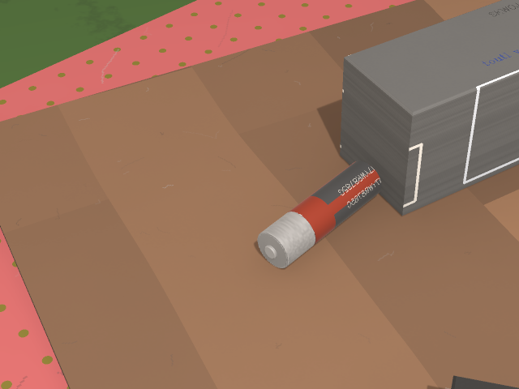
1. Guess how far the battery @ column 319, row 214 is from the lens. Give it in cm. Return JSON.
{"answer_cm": 33.1}
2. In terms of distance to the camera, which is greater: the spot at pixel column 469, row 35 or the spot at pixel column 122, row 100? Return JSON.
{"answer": "spot at pixel column 122, row 100"}
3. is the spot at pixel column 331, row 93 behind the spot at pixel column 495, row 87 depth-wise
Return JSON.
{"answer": true}
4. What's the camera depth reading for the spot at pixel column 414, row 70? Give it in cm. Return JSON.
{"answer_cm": 33.5}
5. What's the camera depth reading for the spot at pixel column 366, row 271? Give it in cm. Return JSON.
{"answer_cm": 32.9}
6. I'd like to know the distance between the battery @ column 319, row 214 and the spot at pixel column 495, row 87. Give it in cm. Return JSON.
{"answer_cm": 7.3}
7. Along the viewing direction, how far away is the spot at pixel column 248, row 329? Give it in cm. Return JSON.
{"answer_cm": 31.1}
